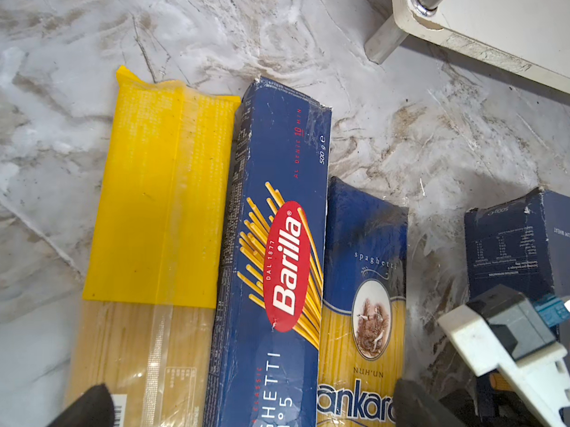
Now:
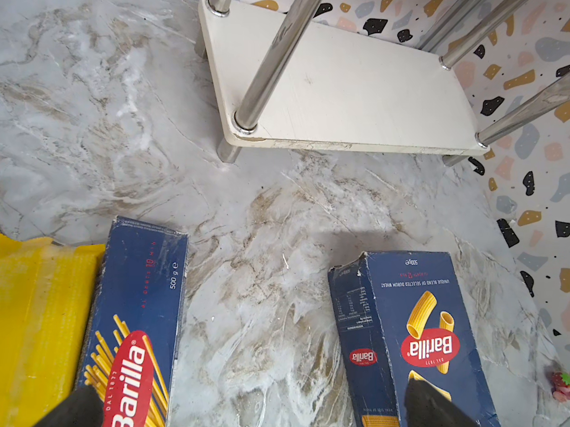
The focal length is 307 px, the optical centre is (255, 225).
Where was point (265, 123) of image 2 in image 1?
[445, 10]
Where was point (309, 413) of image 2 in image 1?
[429, 354]
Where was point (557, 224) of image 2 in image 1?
out of view
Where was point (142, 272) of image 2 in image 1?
[295, 140]
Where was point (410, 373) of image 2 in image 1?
out of view
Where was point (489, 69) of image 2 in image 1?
out of view
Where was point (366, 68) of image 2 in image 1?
out of view
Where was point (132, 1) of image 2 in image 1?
out of view
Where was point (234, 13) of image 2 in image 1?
out of view
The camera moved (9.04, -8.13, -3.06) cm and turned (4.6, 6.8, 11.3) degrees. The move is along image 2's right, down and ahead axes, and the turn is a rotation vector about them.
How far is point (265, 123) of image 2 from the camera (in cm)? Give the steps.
In image 1: (445, 10)
Lens distortion: small, but non-square pixels can throw off triangulation
Depth by eye ≈ 34.3 cm
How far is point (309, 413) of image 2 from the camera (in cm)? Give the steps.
In image 1: (429, 354)
Lens distortion: small, but non-square pixels can throw off triangulation
Depth by eye ≈ 32.0 cm
